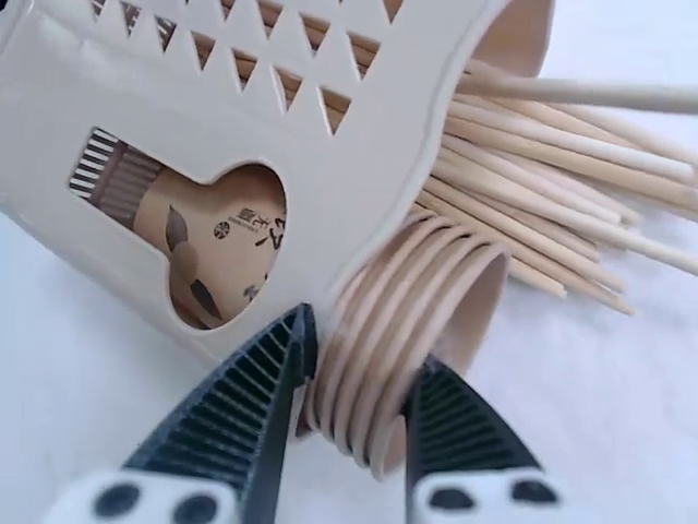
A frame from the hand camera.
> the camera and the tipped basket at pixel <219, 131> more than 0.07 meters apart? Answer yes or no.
Yes.
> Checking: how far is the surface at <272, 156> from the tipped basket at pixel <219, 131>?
2.1 centimeters.
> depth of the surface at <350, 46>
13.6 centimeters.
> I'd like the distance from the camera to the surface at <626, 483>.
17.3 centimeters.
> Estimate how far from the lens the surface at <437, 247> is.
12.6 centimeters.
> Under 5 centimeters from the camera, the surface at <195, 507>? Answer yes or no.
No.
